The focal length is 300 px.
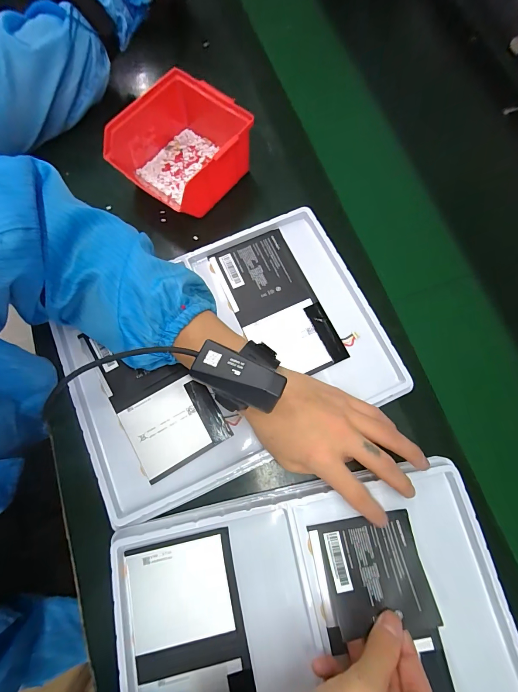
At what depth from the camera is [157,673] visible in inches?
9.00

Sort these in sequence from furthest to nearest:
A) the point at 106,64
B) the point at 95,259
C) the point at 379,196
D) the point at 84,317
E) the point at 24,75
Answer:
the point at 379,196 > the point at 106,64 > the point at 24,75 > the point at 84,317 > the point at 95,259

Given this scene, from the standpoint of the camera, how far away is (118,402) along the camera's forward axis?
30.3 centimetres

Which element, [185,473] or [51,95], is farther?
[51,95]

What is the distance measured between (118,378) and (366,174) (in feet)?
2.767

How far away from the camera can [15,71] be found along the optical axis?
0.344 m

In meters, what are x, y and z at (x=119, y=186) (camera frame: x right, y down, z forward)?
(-0.217, -0.244, 0.481)

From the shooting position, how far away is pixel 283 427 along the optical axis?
250 millimetres

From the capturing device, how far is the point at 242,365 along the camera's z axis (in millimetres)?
224

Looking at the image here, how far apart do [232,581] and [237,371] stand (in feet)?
0.632

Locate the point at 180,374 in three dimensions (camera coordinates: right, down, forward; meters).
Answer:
(-0.083, 0.031, 0.317)

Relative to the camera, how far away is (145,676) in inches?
8.95

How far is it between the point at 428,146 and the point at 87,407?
33.37 inches

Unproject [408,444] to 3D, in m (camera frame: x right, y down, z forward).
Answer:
(0.127, 0.084, 0.258)

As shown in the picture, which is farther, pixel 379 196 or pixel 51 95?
pixel 379 196

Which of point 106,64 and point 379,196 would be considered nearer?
point 106,64

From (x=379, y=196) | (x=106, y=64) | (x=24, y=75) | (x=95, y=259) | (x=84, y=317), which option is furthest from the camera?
(x=379, y=196)

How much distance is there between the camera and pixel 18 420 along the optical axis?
279 mm

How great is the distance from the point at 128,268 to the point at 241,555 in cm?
27.4

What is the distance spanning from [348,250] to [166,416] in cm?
28.0

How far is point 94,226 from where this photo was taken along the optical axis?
10.64 inches

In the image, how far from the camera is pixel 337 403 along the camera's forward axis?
0.869 ft

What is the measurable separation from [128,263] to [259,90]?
366 millimetres
